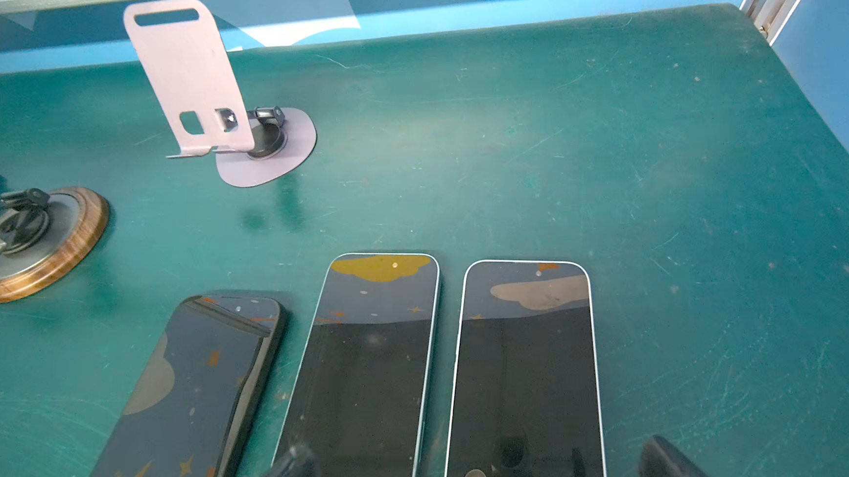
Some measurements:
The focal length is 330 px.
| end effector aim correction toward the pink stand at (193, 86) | left: 18.0 cm, then up: 9.1 cm |
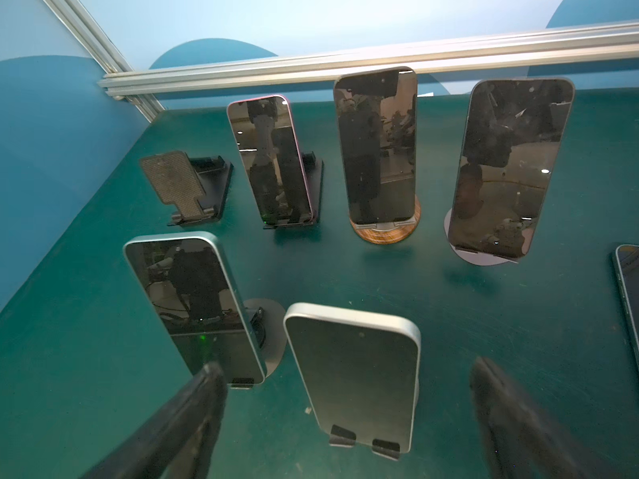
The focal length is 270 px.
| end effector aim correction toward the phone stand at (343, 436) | right: 0.2 cm, then down: 15.5 cm |
